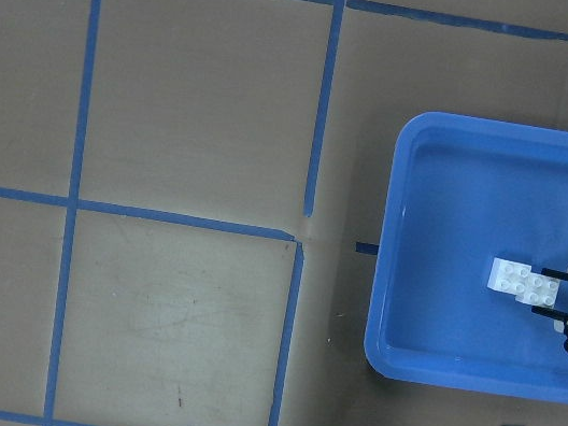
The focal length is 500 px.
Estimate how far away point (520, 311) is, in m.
0.522
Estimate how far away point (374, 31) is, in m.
0.498
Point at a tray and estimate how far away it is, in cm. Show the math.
Location: (394, 349)
Opposite edges: (504, 395), (545, 129)
Apparent size = √((545 - 504)² + (395 - 129)²) = 269 px
Actual size ≈ 26.4 cm
Distance = focal length · actual size / apparent size = 500 · 26.4 / 269 = 49.1 cm
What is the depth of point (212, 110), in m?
0.506
